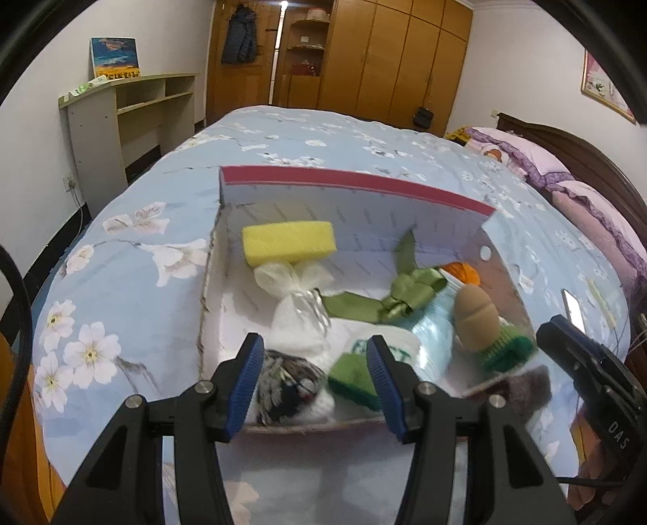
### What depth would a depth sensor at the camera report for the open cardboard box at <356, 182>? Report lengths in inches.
7.4

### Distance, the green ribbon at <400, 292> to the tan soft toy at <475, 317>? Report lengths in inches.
2.6

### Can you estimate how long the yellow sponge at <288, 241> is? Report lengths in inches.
2.7

